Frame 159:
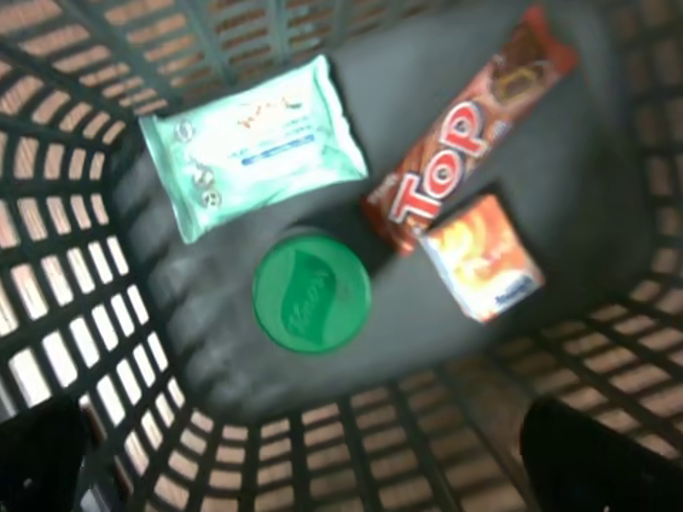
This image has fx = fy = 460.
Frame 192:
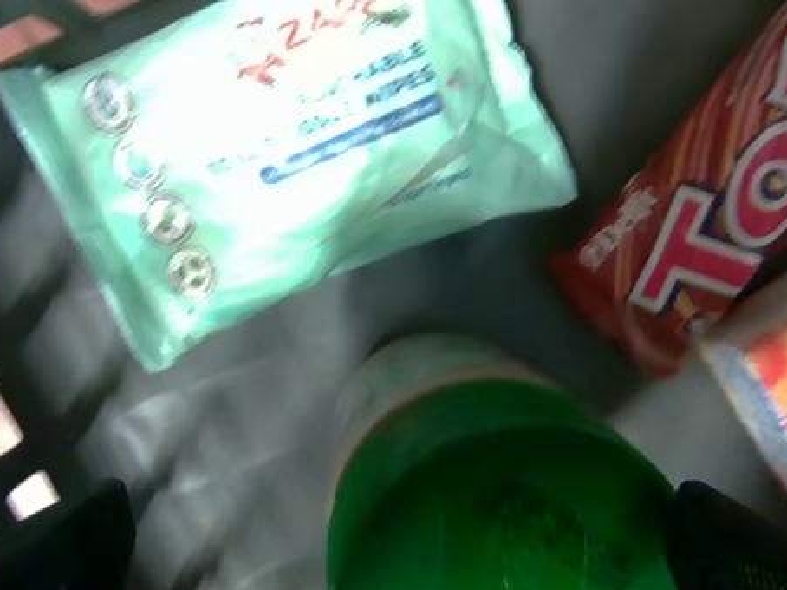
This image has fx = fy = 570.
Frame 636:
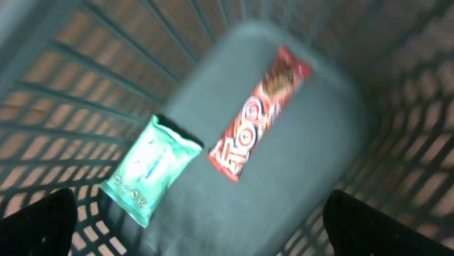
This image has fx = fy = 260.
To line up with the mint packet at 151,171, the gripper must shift left.
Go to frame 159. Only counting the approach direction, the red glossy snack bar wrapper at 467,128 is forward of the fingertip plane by 242 mm.
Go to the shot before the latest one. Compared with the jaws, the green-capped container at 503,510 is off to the right.
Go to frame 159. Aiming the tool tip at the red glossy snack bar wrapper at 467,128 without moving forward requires 112 mm right and 14 mm up.
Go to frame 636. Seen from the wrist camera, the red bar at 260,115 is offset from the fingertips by 83 mm right.
